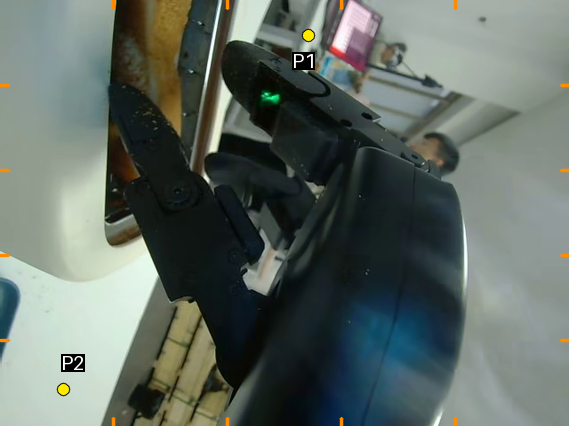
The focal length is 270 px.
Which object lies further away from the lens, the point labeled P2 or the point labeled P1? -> The point labeled P1
